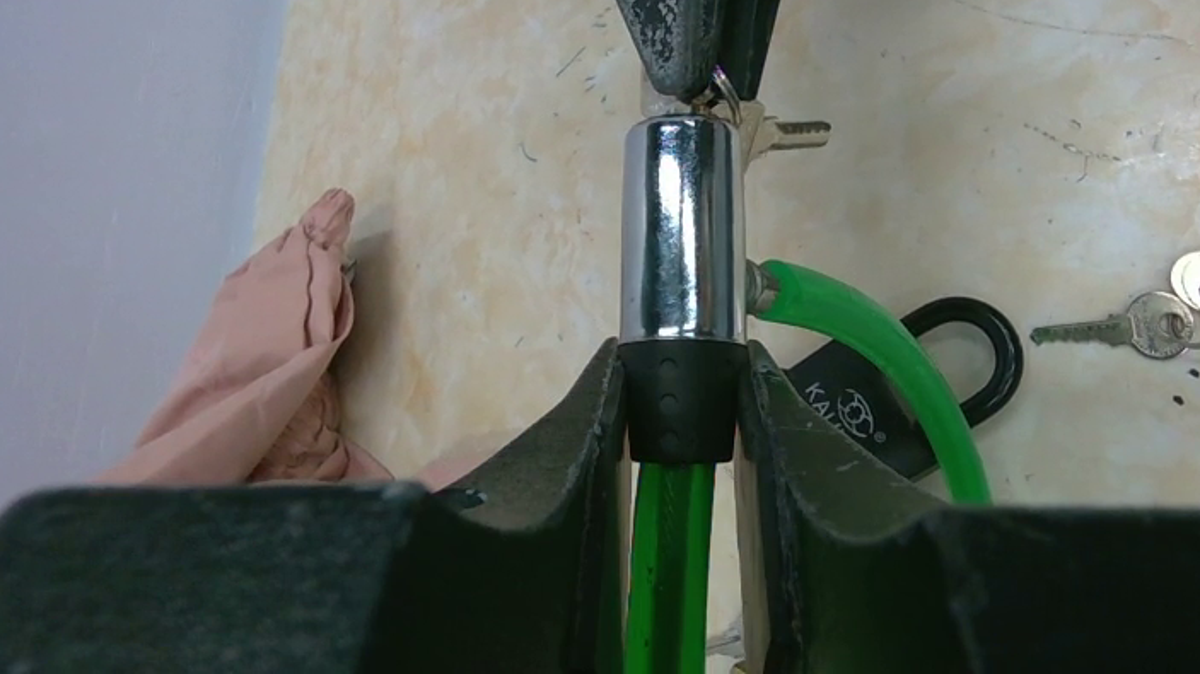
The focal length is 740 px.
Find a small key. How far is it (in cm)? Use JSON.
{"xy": [1151, 325], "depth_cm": 21.4}
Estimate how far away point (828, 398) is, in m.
0.245
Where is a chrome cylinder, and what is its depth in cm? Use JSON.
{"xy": [683, 209], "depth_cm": 12.1}
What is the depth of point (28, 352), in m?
0.503
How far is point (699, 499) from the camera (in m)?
0.116
